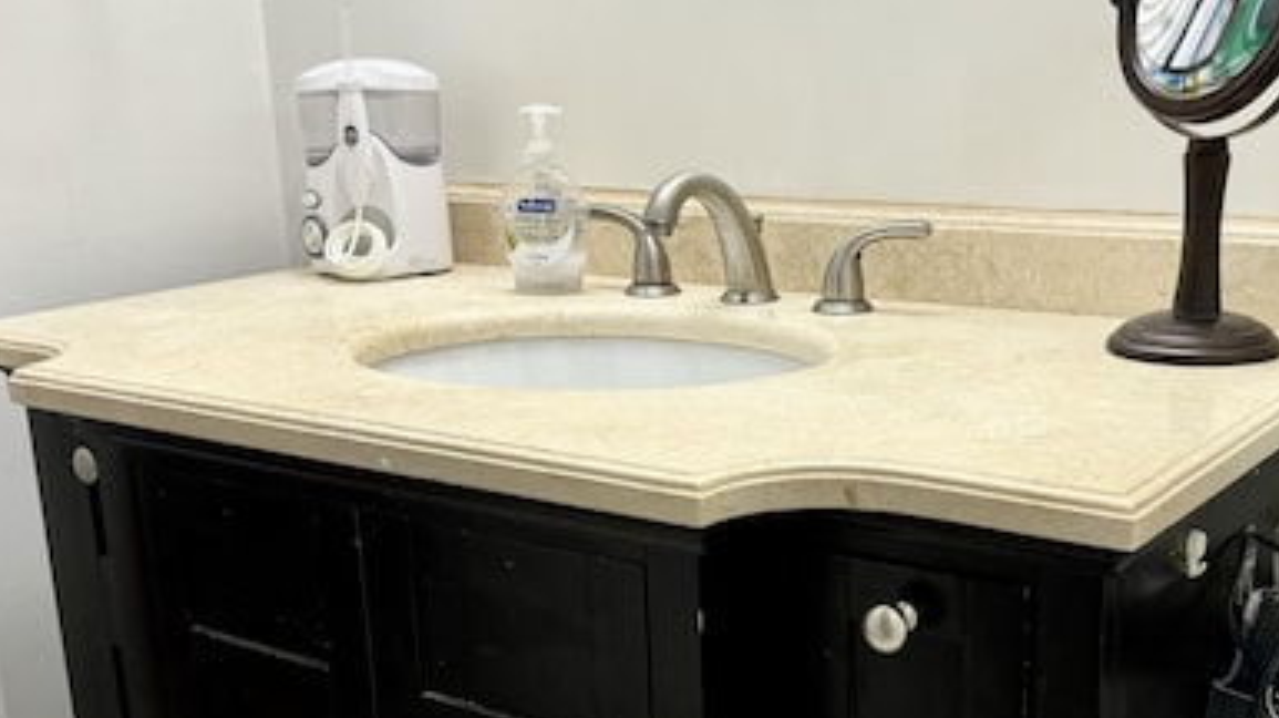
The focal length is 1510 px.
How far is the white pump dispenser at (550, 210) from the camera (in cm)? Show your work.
Edges: (545, 104), (544, 294)
True span ~ 18.3 cm
Apparent span = sqrt((545 - 544)**2 + (294 - 104)**2) = 190 px
Depth = focal length * true span / apparent span = 1510 * 18.3 / 190 = 145.4 cm
